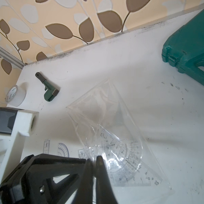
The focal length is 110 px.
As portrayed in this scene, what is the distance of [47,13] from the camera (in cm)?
41.3

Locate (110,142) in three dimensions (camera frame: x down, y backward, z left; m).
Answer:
(0.097, -0.297, -0.021)

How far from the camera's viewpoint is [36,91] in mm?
525

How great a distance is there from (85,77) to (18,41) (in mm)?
436

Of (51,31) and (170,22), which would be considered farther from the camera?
(51,31)

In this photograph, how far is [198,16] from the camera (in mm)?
267

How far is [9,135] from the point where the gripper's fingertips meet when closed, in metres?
0.124

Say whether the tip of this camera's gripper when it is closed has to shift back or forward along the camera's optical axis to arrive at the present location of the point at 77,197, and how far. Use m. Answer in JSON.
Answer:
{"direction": "back", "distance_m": 0.035}

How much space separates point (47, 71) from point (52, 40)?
13.8cm

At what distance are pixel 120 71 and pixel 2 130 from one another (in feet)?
1.061

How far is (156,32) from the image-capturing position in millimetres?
369

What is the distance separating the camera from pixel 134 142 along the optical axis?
0.277m

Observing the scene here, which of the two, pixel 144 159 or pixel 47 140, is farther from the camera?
pixel 47 140

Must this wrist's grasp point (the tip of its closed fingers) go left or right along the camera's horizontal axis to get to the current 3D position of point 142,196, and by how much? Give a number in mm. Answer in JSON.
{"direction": "right", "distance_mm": 88}

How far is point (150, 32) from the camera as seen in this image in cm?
37.7

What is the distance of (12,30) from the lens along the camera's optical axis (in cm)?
49.2

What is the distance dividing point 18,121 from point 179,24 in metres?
0.452

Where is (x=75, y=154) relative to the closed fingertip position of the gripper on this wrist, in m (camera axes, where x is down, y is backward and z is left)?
(0.093, -0.233, 0.070)

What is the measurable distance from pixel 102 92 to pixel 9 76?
26.39 inches

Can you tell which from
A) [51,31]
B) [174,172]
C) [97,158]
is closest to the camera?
[97,158]

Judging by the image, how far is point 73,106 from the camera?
0.395 m

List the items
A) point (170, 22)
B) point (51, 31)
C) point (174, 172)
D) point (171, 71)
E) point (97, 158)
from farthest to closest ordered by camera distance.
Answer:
1. point (51, 31)
2. point (170, 22)
3. point (171, 71)
4. point (174, 172)
5. point (97, 158)

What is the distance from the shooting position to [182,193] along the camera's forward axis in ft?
0.724

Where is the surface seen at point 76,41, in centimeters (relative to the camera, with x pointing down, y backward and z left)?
(-25.8, -50.7, 11.8)

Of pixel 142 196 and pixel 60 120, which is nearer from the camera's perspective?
pixel 142 196

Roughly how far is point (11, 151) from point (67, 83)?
0.348 metres

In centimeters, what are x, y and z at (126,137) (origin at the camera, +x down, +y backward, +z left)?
(8.0, -28.8, -5.9)
